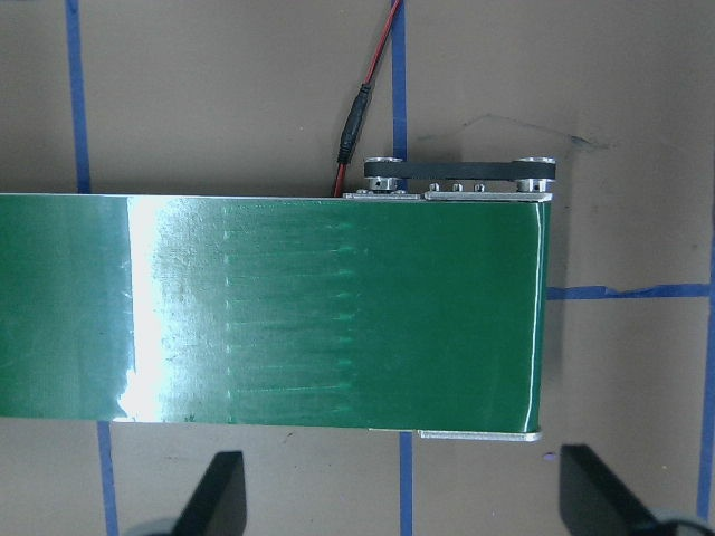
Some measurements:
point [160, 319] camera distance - 34.2 centimeters
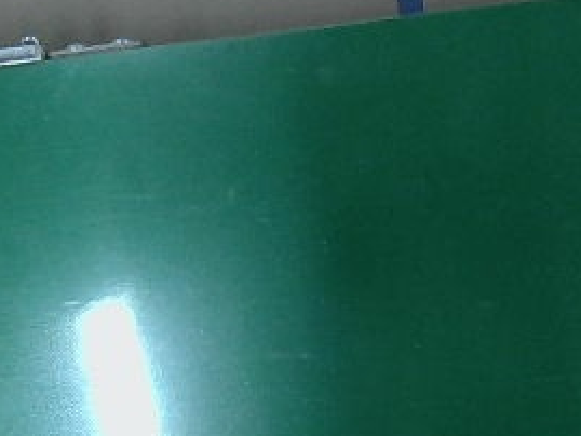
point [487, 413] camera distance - 35.1 centimeters
